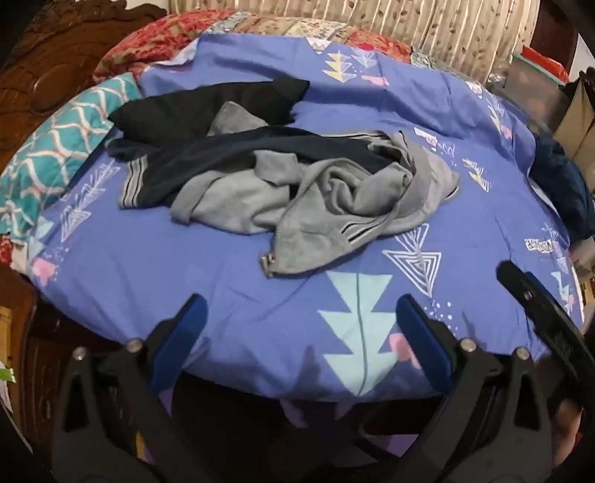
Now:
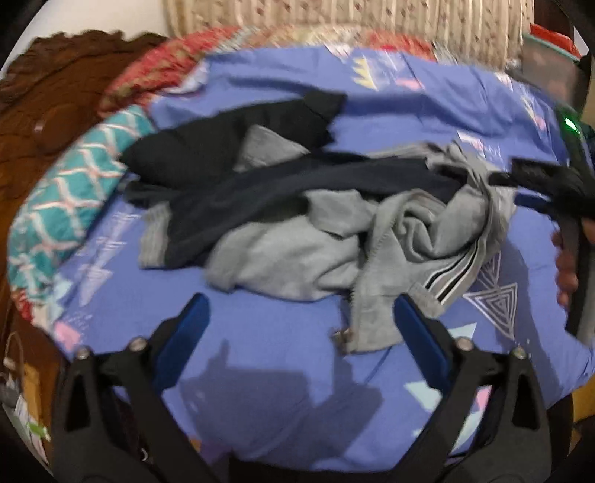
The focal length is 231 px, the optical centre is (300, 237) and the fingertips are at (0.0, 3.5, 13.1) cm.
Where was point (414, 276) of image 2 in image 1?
[333, 222]
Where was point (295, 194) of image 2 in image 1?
[246, 152]
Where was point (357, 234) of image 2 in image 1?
[289, 185]
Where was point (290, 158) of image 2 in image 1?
[251, 129]
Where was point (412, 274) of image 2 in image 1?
[331, 221]
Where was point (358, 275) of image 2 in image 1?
[283, 214]
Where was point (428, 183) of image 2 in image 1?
[363, 159]
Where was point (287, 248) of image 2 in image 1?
[234, 190]
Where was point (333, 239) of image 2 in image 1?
[270, 186]
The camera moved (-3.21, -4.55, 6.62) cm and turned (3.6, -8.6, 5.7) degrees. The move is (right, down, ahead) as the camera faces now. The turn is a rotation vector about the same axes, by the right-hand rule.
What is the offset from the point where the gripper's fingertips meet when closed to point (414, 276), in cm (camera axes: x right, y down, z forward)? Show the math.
In image 1: (333, 222)
Lens distortion: too large to triangulate
Estimated depth ≈ 21.6 cm
Right of the camera ≈ 11.8 cm
Down from the camera ≈ 4.0 cm
Offset = (right, down, depth) − fingertips = (11.8, 4.0, 21.6) − (0.0, 3.5, 13.1) = (11.8, 0.5, 8.5) cm
Would closing now pinch that exact spot? no
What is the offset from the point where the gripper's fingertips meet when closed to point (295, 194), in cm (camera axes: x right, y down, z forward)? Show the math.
In image 1: (246, 152)
Lens distortion: too large to triangulate
Estimated depth ≈ 24.3 cm
Right of the camera = (x − centre x) × depth / focal length = (295 − 300) × 24.3 / 231 = -0.5 cm
Down from the camera = (y − centre y) × depth / focal length = (194 − 237) × 24.3 / 231 = -4.5 cm
Offset = (right, down, depth) − fingertips = (-0.5, -4.5, 24.3) − (0.0, 3.5, 13.1) = (-0.5, -8.0, 11.2) cm
Would closing now pinch that exact spot? no
